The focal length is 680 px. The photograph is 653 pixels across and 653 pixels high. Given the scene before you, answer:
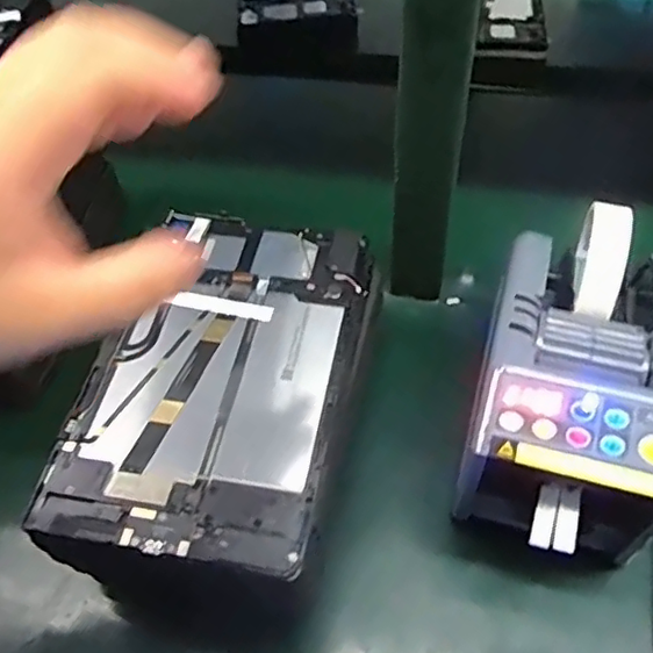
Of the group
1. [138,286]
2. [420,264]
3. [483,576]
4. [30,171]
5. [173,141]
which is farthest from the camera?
[173,141]

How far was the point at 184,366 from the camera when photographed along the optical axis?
41.6 cm

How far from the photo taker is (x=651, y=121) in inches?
29.81

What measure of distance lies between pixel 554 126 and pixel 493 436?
22.27 inches

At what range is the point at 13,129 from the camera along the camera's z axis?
0.602 feet

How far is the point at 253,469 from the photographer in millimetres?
373

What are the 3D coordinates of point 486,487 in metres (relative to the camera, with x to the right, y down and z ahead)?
(0.100, 0.100, 0.425)

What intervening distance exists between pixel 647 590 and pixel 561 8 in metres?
1.169

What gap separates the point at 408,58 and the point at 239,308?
7.20 inches

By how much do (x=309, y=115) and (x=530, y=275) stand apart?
0.360 metres

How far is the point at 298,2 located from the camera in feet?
2.852

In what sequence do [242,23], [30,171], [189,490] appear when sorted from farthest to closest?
[242,23], [189,490], [30,171]

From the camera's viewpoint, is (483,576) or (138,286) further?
(483,576)

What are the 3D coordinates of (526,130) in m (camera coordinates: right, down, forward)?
(0.240, -0.234, 0.817)

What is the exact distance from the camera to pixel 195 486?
1.200 feet

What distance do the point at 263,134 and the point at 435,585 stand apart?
0.459m

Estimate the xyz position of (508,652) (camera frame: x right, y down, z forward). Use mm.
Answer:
(108, 193, 404)

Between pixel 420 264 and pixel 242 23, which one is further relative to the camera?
pixel 242 23

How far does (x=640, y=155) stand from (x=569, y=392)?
1.717 ft

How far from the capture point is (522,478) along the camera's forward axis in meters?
0.419

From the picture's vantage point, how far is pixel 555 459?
34.7 cm

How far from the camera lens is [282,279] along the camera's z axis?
17.67 inches

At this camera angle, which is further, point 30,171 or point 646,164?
point 646,164
